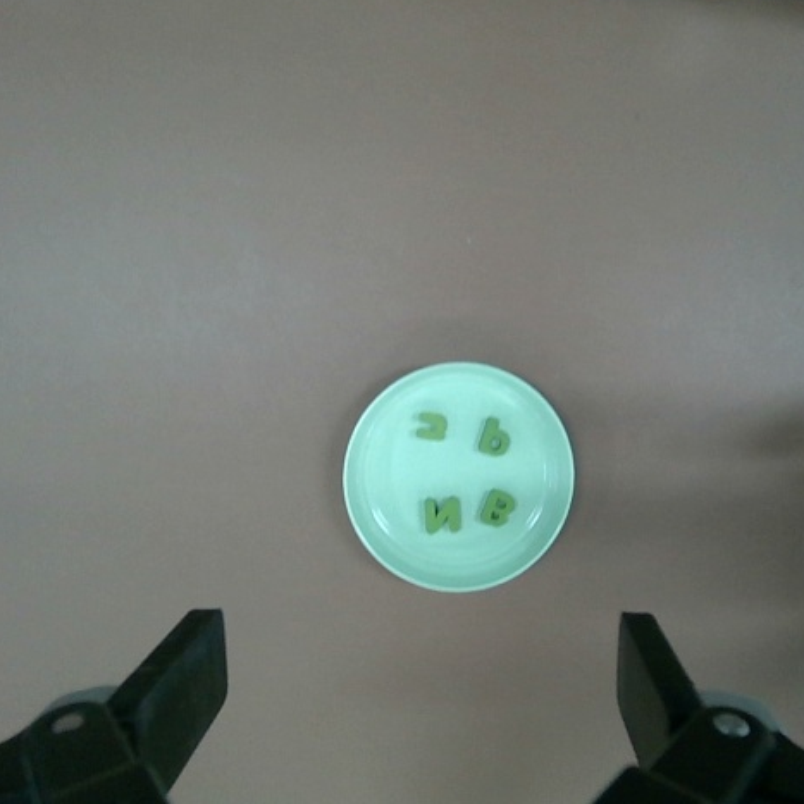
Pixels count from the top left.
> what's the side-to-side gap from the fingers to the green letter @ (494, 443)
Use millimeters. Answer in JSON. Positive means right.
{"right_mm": 38}
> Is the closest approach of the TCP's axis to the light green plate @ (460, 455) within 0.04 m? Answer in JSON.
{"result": true}
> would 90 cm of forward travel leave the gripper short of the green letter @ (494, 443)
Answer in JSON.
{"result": false}
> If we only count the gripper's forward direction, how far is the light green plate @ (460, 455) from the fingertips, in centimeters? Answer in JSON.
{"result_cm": 43}
